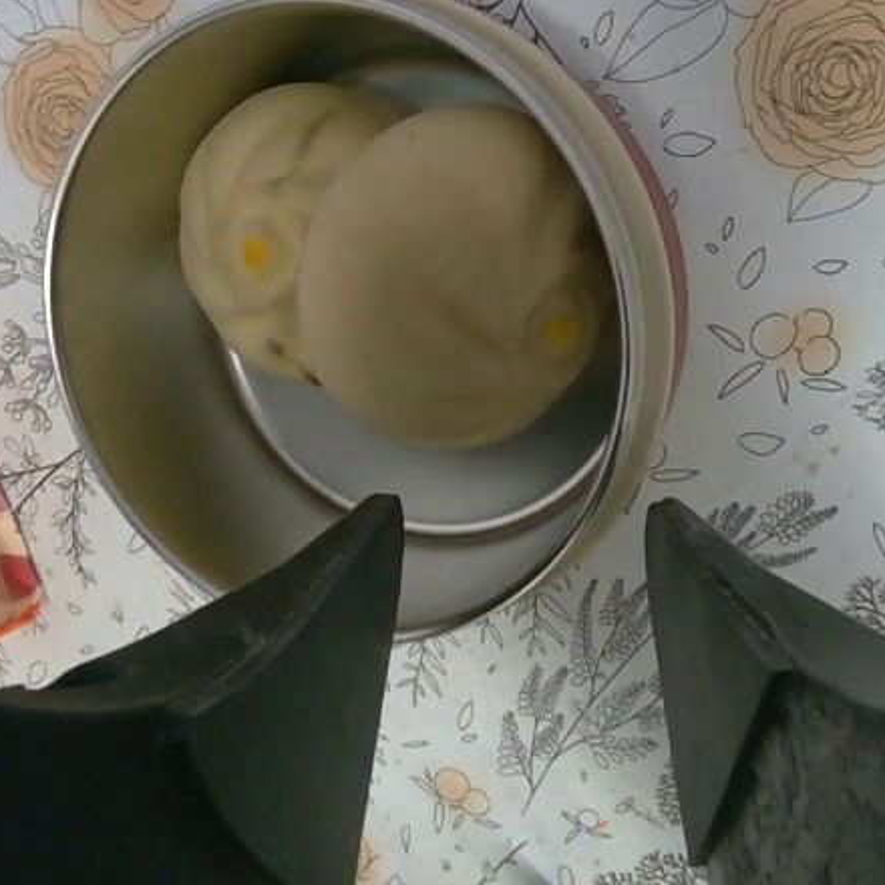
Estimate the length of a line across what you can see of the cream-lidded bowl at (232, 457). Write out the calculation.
Actual size ≈ 11.3 cm
Opposite edges: (51, 229), (676, 373)
Size in pixels = √((676 - 51)² + (373 - 229)²) = 641 px
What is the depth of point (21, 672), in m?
0.265
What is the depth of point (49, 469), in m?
0.242
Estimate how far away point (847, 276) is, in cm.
17.0
